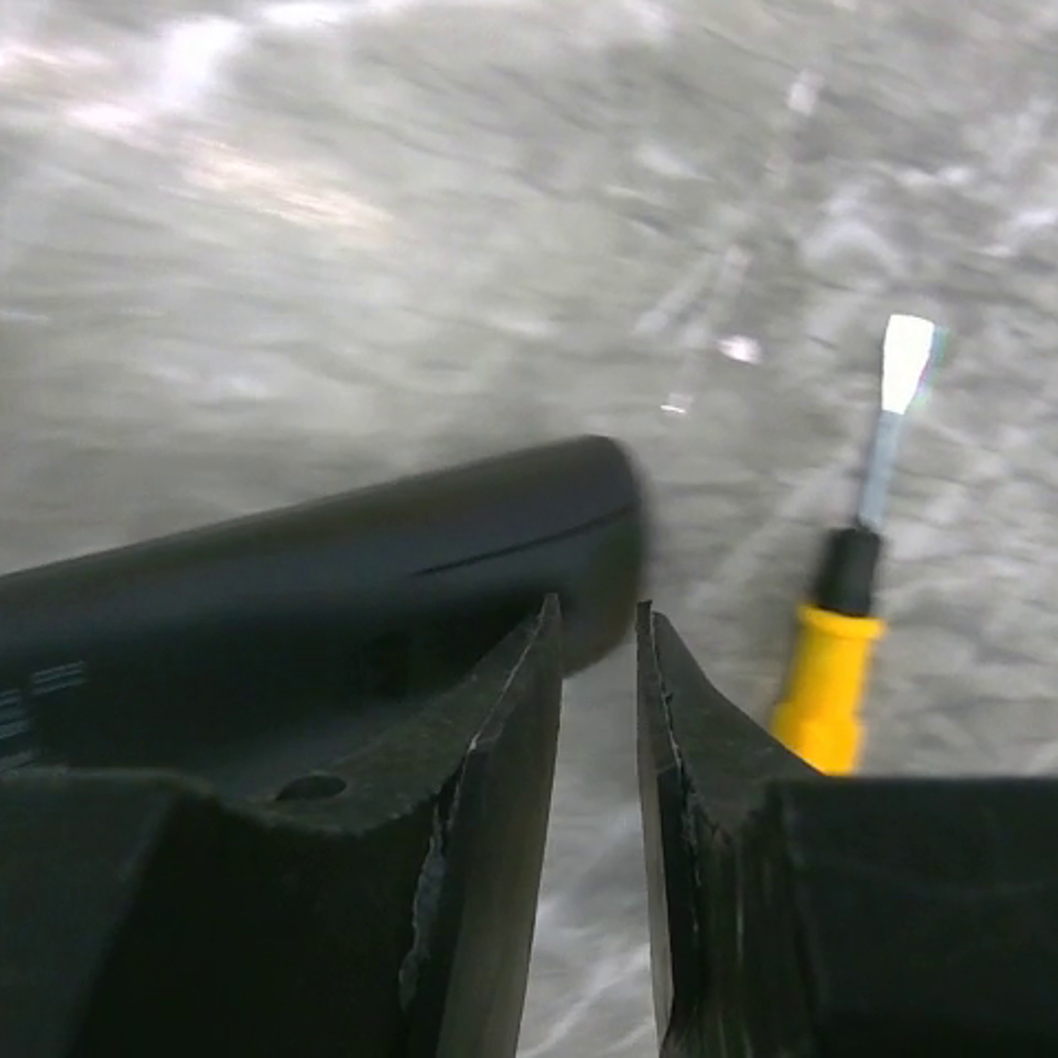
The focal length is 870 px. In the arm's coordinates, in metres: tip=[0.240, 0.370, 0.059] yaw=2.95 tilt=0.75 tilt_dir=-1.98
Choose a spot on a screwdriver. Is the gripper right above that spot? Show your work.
Screwdriver: pixel (816, 721)
Where the gripper would land: (582, 614)
Error right in the picture ≈ 0.056 m
Error up in the picture ≈ -0.034 m
Picture right, in the arm's axes = (cos(yaw), sin(yaw)) = (cos(2.95), sin(2.95)) = (-0.982, 0.190)
Picture up, in the arm's axes = (-sin(yaw), cos(yaw)) = (-0.190, -0.982)
Move = error right × picture right + error up × picture up = 0.056 × (-0.982, 0.190) + (-0.034) × (-0.190, -0.982) = (-0.049, 0.044) m
New position = tip + move = (0.240, 0.370) + (-0.049, 0.044) = (0.191, 0.414) m
Distance to move = √((-0.049)² + 0.044²) = 0.066 m
Lined up (within 0.02 m)? 0.066 ≥ 0.02, so no
